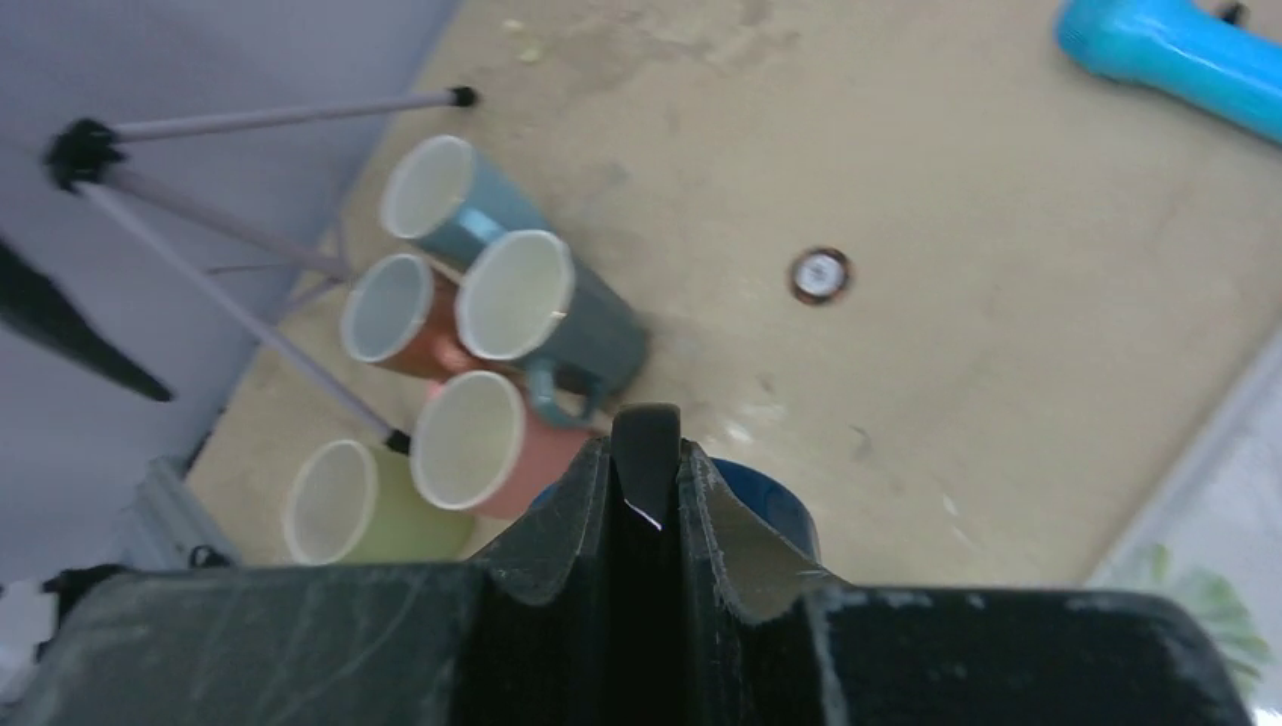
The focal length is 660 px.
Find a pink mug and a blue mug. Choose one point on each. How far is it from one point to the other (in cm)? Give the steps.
Pink mug: pixel (464, 469), depth ≈ 40.0 cm
Blue mug: pixel (451, 204), depth ≈ 44.8 cm
Difference in the image plane ≈ 17.5 cm
Depth difference = 44.8 − 40.0 = 4.8 cm
Straight-line distance = √(difference in the image plane² + depth difference²) = √(17.5² + 4.8²) = 18.1 cm
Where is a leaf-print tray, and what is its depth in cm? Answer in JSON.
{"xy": [1195, 552], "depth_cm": 27.8}
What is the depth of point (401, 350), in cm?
43.2
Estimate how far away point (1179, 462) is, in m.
0.296
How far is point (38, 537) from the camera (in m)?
0.673
